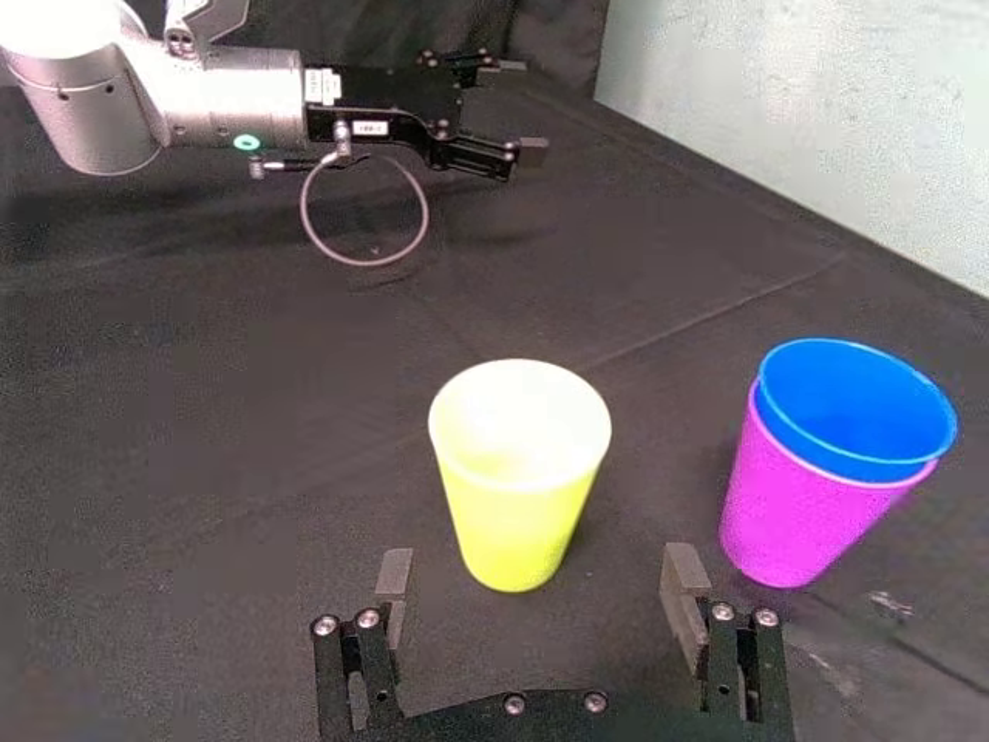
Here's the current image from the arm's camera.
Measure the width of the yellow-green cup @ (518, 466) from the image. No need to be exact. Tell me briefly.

roughly 6 centimetres

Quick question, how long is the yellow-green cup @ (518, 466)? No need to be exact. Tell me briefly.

Probably 9 centimetres.

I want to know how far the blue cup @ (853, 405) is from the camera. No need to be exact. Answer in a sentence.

I'd estimate 24 centimetres.

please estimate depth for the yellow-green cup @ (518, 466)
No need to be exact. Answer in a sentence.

It's about 26 centimetres away.

